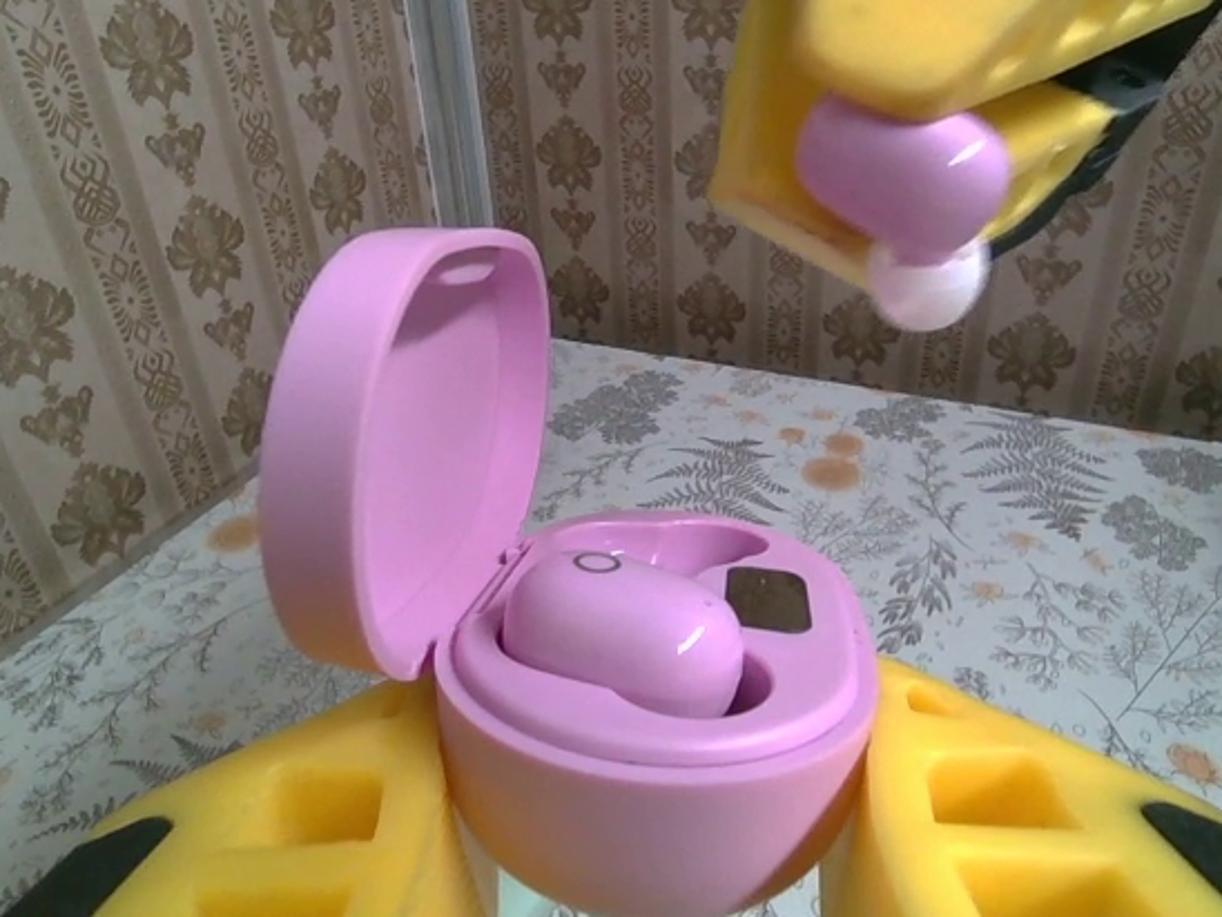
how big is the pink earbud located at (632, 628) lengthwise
~20 mm
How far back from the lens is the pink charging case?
~61 mm
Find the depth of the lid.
~86 mm
